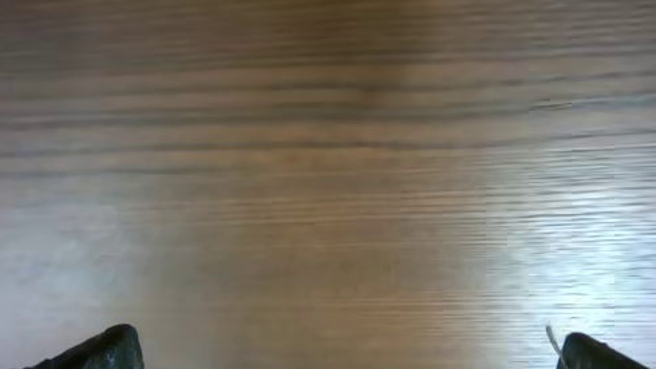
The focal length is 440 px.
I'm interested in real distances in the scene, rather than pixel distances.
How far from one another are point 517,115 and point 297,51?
74 mm

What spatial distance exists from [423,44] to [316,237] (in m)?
0.081

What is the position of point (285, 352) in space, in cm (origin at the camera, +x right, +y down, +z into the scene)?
(-1.9, 7.8, 20.1)

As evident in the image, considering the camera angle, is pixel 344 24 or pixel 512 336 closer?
pixel 344 24

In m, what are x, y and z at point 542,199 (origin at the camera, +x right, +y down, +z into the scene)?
(0.076, 0.005, 0.149)

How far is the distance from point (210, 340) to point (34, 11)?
0.147 metres

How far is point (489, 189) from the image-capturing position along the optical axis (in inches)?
5.92

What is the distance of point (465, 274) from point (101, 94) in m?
0.149

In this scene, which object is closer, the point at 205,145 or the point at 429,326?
the point at 205,145

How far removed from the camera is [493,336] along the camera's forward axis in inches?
7.07

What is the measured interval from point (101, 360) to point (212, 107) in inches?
3.60

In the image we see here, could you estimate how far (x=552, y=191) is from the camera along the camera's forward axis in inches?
5.79

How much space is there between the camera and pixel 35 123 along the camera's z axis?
16.5 centimetres

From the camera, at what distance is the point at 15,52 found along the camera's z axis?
153 millimetres

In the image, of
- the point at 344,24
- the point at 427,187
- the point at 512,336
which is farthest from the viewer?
the point at 512,336

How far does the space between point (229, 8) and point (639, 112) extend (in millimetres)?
133

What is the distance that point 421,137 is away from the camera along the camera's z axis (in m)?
0.145

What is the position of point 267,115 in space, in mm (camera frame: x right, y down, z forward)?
(-20, -23, 150)

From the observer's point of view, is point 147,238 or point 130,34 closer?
point 130,34

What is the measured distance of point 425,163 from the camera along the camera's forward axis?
14.9cm

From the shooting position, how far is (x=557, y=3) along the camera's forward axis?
12.2 centimetres

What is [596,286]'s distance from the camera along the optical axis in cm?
16.2

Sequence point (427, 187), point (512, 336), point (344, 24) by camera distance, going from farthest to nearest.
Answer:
point (512, 336) → point (427, 187) → point (344, 24)
